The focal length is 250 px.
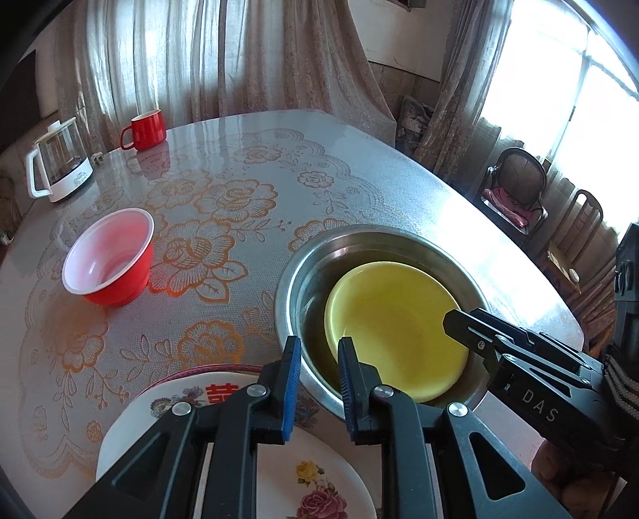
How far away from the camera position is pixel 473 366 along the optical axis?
0.479 ft

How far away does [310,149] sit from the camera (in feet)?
1.444

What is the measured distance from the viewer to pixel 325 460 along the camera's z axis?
11.1 cm

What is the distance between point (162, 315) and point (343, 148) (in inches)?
17.89

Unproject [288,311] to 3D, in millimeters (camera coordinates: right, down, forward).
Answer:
(-18, 20, 153)

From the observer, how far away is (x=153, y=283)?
0.693 feet

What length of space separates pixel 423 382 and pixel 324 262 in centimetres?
12.0

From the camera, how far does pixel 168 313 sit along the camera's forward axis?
194mm

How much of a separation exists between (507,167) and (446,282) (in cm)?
199.6

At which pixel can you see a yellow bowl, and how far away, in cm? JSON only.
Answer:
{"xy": [391, 311], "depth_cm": 20.3}

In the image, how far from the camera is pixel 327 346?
16.5 centimetres

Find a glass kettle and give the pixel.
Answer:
[60, 164]

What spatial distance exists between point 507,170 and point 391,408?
2159 millimetres

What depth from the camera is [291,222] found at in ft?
0.943

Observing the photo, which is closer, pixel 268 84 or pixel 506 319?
pixel 506 319

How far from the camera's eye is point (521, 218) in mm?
1296

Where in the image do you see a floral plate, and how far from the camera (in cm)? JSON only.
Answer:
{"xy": [328, 479], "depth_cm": 11.1}

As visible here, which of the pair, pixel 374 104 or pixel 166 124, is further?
pixel 374 104

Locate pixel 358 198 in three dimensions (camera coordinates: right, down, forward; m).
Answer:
(0.060, -0.117, 0.340)

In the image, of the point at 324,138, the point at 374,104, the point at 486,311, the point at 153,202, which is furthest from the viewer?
the point at 374,104

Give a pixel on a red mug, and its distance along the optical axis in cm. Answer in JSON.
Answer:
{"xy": [146, 130], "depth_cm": 38.7}

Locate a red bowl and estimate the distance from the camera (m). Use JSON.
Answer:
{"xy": [120, 276], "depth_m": 0.150}

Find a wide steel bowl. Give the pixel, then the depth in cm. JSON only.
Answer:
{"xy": [288, 280], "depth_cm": 16.7}
